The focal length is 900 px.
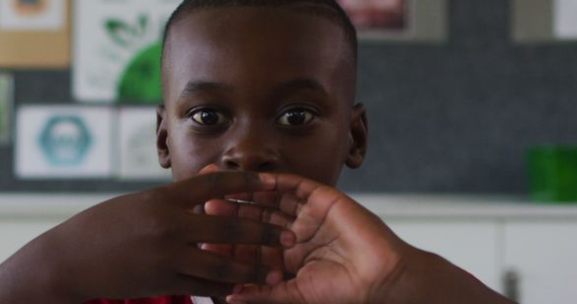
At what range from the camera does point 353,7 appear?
2456 millimetres

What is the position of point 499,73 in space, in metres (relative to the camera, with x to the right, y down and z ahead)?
(0.56, -0.21, 2.47)

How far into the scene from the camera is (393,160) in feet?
8.00

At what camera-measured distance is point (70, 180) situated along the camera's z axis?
7.80 ft

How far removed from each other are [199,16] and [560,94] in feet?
5.91

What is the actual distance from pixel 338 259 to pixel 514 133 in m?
1.82

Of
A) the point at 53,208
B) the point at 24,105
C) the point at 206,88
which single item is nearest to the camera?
the point at 206,88

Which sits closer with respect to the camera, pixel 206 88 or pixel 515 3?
pixel 206 88

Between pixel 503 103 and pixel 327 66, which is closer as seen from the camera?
pixel 327 66

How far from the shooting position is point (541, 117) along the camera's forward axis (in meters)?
2.48

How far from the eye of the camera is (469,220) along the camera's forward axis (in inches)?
81.3

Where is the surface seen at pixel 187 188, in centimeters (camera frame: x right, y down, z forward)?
(-8, 3, 69)

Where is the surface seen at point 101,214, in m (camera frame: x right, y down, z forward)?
(-0.15, 0.05, 0.69)

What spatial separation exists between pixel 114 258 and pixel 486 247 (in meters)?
1.51

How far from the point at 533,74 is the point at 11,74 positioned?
1391 millimetres

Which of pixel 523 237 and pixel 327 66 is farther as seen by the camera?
pixel 523 237

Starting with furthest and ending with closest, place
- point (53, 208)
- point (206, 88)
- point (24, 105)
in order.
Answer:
point (24, 105) > point (53, 208) > point (206, 88)

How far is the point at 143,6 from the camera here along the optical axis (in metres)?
2.38

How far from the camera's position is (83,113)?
7.80 ft

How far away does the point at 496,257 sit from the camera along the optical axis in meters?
2.07

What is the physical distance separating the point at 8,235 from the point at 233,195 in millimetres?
1366

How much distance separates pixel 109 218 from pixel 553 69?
201 cm

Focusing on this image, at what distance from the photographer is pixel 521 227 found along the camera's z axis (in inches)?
81.8
